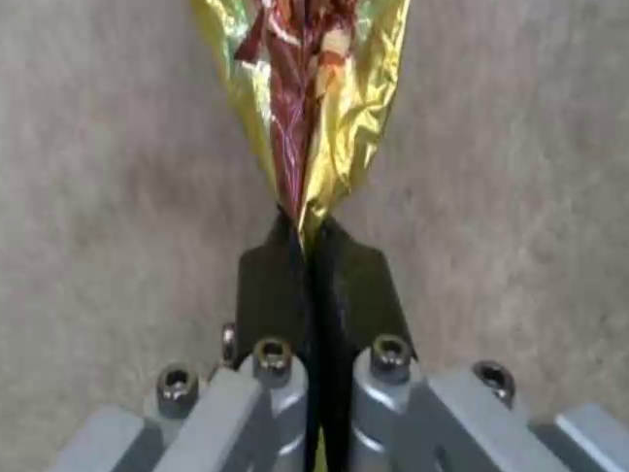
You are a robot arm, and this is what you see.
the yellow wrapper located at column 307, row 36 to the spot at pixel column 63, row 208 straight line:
9.1 centimetres.
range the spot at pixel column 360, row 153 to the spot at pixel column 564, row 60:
12.7 centimetres.
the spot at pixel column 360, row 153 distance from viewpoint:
12.9 centimetres.
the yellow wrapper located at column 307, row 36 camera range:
12.4 centimetres.
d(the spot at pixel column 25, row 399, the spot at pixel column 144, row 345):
3.7 centimetres.
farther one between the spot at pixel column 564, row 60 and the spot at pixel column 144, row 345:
The spot at pixel column 564, row 60.
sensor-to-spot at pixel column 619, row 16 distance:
22.1 centimetres.
